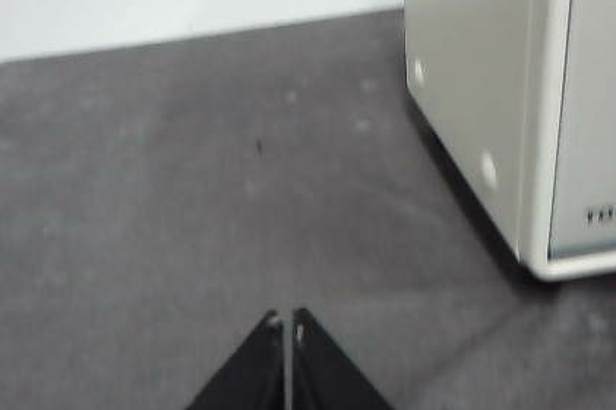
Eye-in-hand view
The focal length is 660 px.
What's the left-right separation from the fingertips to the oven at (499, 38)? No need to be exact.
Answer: 8cm to the right, approximately.
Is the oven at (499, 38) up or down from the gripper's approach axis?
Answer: Move the gripper up.
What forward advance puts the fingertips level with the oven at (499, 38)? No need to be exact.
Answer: Still 15cm.
